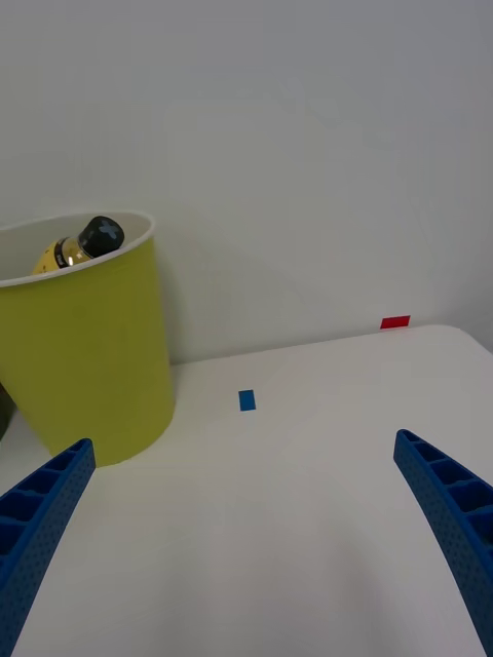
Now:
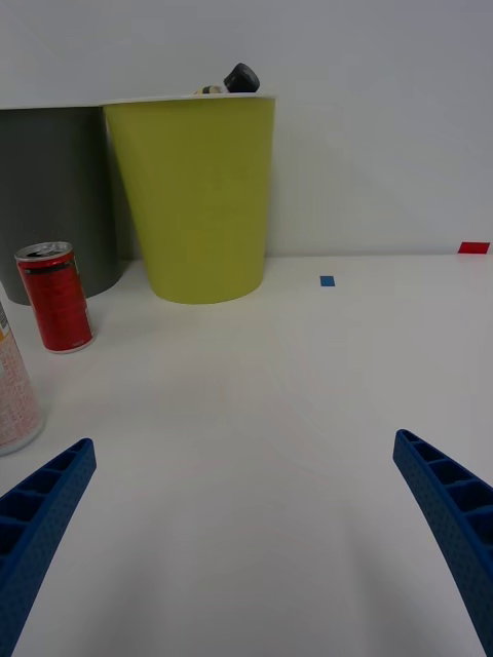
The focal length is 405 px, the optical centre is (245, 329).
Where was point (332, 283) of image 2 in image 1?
[252, 404]
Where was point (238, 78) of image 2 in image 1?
[96, 236]
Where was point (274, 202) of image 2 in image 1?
[177, 308]
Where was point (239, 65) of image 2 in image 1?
[97, 218]
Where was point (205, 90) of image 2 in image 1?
[58, 250]
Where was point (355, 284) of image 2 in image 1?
[277, 401]
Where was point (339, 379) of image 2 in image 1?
[267, 590]
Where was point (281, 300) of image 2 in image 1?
[197, 443]
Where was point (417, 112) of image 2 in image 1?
[316, 203]
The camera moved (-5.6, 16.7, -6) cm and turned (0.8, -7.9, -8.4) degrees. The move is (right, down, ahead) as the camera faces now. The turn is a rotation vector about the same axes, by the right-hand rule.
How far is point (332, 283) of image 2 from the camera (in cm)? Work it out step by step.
Match in image 1: (252, 404)
Lens distortion: small
Corrected for the turn = (252, 404) rotated by (-0.8, 7.9, 8.4) degrees = (297, 415)
Shift in y = 415 - 283 = 132 px
Pixels from centre = 415 - 329 = 86 px
Depth = (focal length · move down - pixels from centre · move ahead) / shift = (405 · 16.7 - 86 · (-6)) / 132 = (6763.5 - (-516)) / 132 = 7279.5 / 132 = 55.1 cm
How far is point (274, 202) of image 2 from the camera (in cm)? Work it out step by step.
Match in image 1: (177, 308)
Lens distortion: small
Corrected for the turn = (177, 308) rotated by (-0.8, 7.9, 8.4) degrees = (237, 308)
Shift in y = 308 - 202 = 106 px
Pixels from centre = 308 - 329 = -21 px
Depth = (focal length · move down - pixels from centre · move ahead) / shift = (405 · 16.7 - (-21) · (-6)) / 106 = (6763.5 - 126) / 106 = 6637.5 / 106 = 62.6 cm
